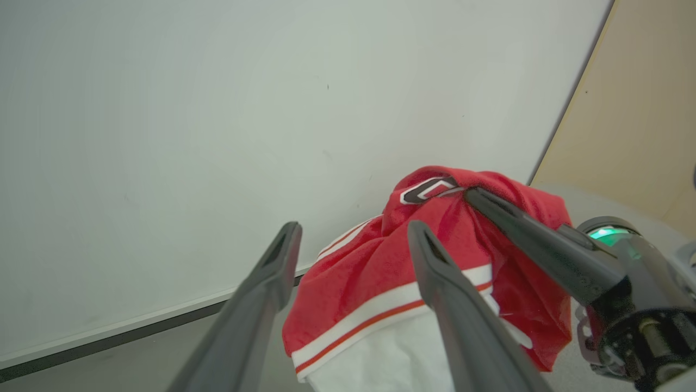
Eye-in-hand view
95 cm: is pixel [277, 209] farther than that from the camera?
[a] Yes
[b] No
b
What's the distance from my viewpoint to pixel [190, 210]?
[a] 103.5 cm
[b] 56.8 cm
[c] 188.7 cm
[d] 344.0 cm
b
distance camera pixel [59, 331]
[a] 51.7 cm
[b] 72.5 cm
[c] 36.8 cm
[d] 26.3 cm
a
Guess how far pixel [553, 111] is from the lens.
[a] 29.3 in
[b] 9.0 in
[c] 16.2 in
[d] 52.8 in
d
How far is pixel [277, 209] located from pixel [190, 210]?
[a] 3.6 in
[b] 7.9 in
b
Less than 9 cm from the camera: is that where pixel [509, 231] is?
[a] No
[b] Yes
a
